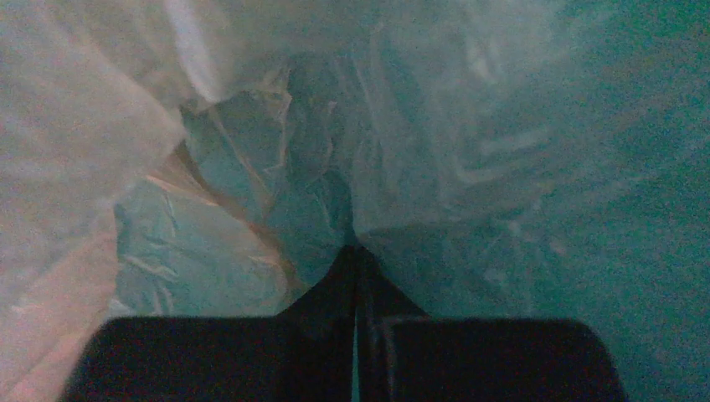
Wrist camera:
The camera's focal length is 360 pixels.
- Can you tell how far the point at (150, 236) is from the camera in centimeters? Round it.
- about 15 cm
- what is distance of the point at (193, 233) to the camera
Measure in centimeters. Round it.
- about 15 cm
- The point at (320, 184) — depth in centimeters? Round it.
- about 14 cm
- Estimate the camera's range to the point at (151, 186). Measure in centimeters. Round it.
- about 15 cm
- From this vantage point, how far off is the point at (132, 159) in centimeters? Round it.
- about 15 cm
